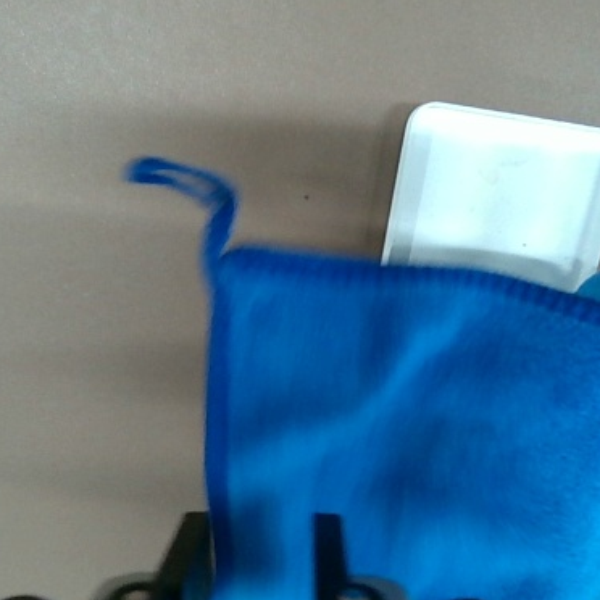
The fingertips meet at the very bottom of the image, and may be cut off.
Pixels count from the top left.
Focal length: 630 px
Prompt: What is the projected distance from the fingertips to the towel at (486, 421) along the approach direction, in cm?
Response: 3.4 cm

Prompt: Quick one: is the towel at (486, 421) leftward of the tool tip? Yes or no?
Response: No

